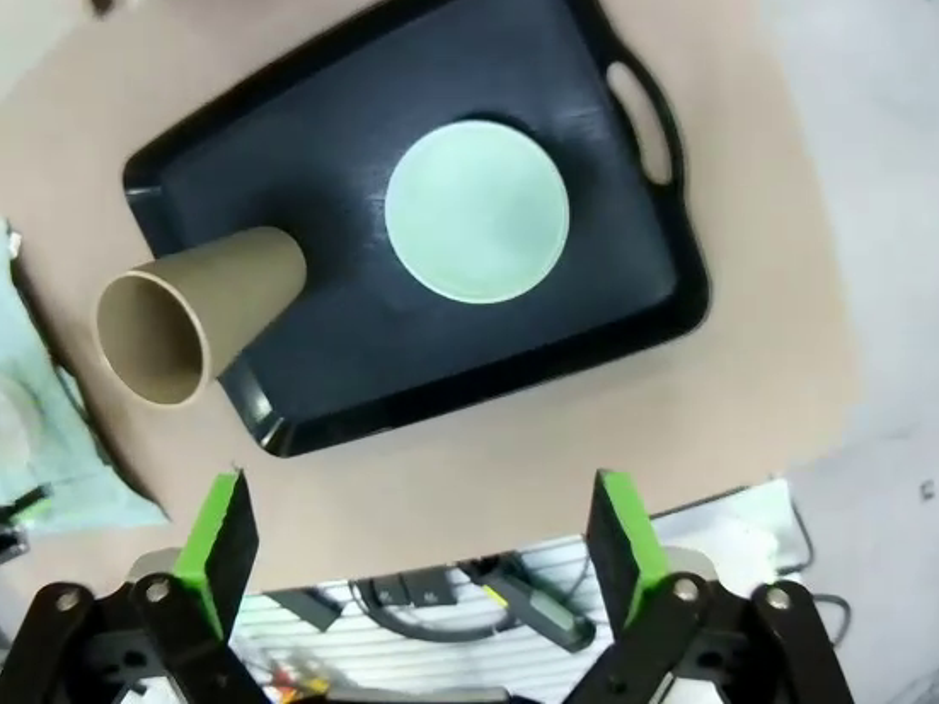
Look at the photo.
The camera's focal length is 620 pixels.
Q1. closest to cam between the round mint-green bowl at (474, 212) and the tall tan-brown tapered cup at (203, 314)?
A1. The tall tan-brown tapered cup.

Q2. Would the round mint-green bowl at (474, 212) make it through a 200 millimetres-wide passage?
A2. Yes.

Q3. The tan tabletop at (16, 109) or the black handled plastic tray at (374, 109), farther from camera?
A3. The tan tabletop.

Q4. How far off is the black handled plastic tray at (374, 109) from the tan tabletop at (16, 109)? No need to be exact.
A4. 38 centimetres.

